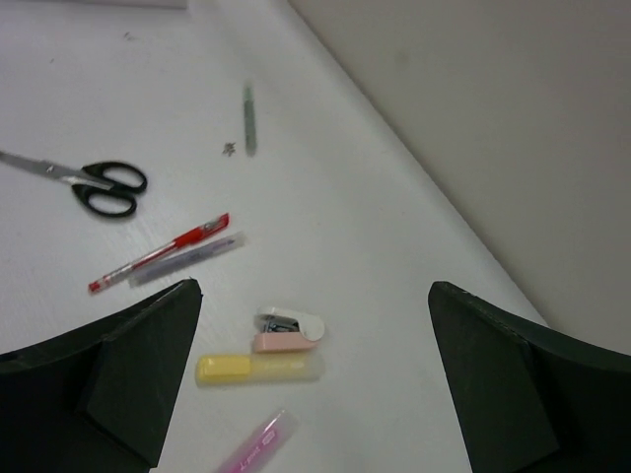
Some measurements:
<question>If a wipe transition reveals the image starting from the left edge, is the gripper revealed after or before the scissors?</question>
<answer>after</answer>
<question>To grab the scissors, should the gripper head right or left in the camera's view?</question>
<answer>left</answer>
